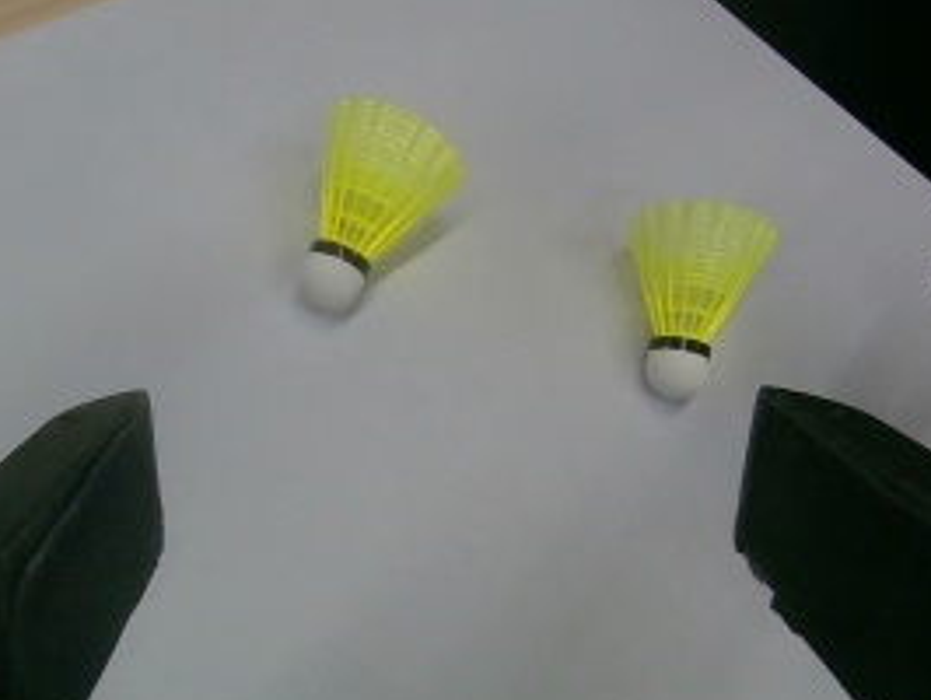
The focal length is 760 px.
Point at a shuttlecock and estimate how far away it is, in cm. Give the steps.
Pixel: (701, 239)
Endpoints: (633, 263), (729, 314)
Apparent size = √((729 − 633)² + (314 − 263)²) = 109 px
True size ≈ 4.7 cm
Depth = focal length × true size / apparent size = 760 × 4.7 / 109 = 32.8 cm
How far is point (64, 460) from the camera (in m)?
0.076
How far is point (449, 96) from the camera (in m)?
0.391
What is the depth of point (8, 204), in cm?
30.8
